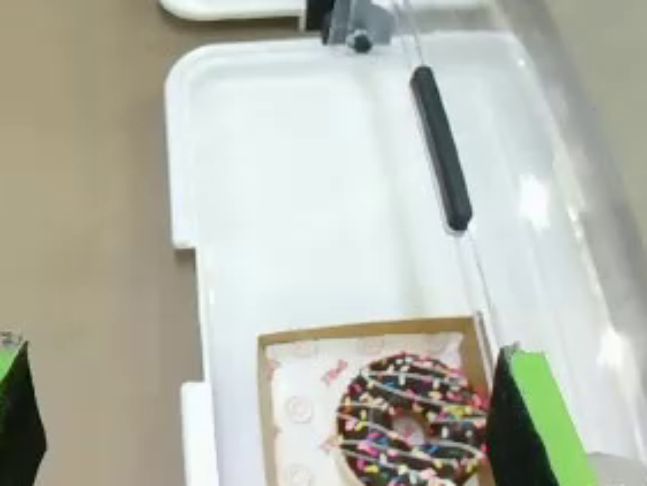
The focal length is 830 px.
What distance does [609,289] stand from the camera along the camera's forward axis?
42.1 cm

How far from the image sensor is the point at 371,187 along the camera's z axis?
2.035 ft

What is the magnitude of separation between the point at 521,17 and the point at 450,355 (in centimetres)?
22.3

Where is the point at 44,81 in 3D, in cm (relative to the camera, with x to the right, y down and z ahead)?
(-22.7, -13.1, 65.2)

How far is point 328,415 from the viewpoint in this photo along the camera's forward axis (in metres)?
0.52

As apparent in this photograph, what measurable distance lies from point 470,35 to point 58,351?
33.4 centimetres

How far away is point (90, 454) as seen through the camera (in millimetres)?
513

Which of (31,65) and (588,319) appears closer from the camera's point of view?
(588,319)

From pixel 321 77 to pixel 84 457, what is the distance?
34.3 cm

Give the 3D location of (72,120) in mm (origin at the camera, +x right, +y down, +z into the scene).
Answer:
(-197, -95, 636)

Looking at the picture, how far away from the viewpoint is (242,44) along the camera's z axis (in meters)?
0.65

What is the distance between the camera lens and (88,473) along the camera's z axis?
19.95 inches

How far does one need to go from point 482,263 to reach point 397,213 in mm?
222

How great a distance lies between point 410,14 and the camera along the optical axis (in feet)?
1.52

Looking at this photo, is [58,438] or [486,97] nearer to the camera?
[486,97]

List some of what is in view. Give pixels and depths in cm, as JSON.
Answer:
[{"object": "chocolate donut", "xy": [415, 422], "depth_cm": 50.1}]

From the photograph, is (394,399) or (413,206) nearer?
(394,399)

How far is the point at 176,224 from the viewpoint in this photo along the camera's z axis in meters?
0.57
